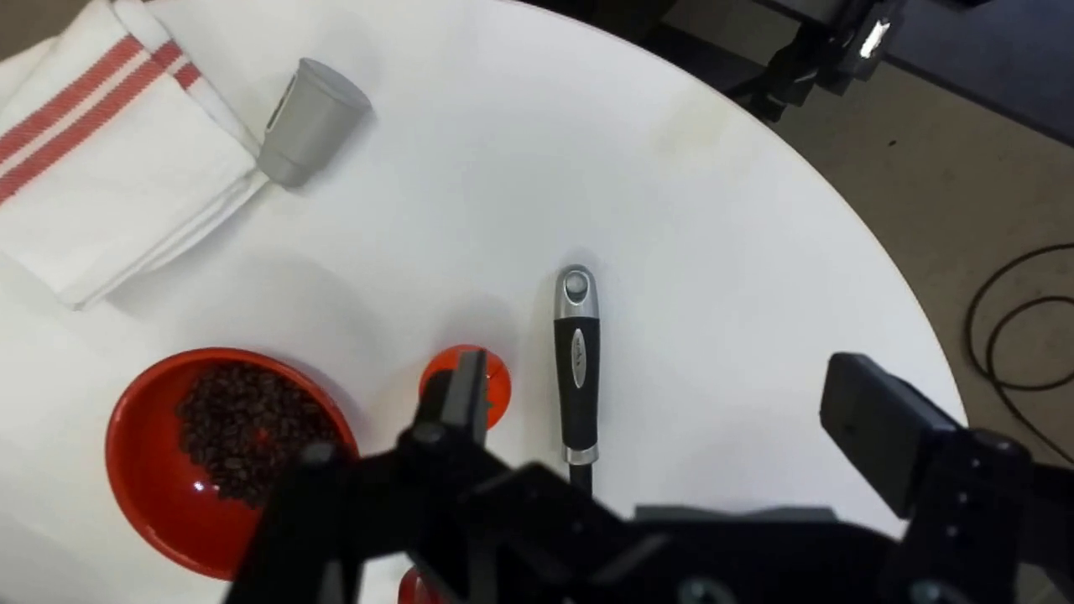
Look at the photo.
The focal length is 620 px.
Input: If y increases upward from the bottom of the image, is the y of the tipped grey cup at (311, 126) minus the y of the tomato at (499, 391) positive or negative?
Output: positive
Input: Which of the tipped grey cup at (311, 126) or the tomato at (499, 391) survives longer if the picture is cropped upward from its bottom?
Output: the tipped grey cup
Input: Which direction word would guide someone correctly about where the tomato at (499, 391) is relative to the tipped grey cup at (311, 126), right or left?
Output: right
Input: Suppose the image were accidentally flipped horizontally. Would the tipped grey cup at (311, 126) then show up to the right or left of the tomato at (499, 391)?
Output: right
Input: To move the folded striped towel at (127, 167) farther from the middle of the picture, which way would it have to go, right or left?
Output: left
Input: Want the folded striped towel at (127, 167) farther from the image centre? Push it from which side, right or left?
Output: right
